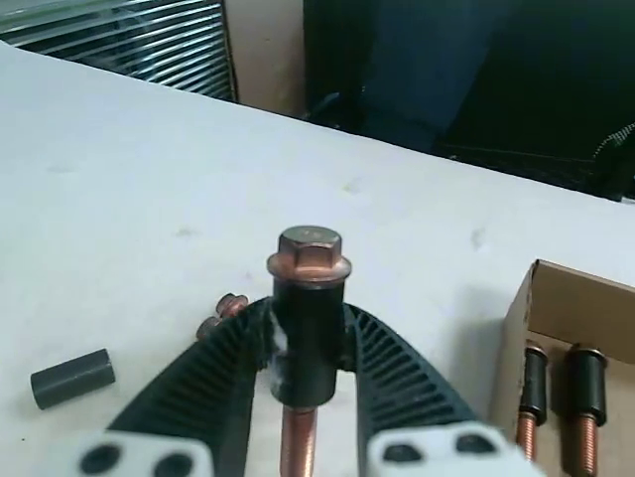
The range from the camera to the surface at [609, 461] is 218 mm.
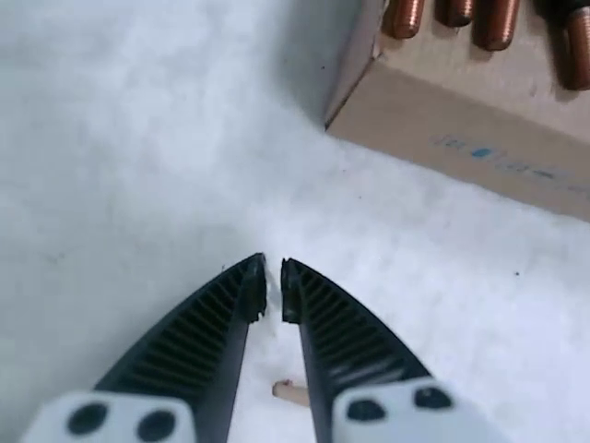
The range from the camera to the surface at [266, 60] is 160 mm.
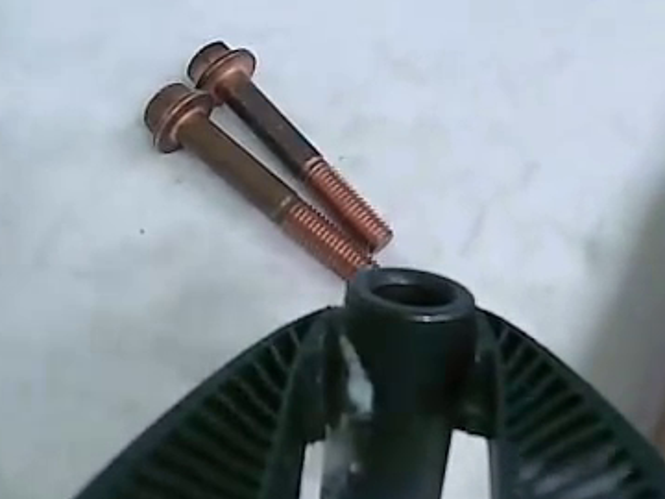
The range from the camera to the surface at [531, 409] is 106 mm.
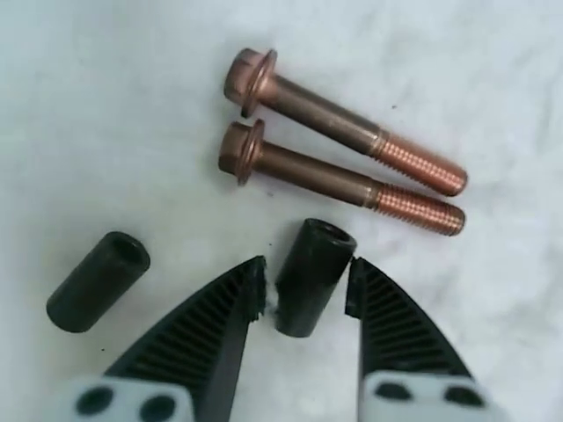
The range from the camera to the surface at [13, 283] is 156 mm.
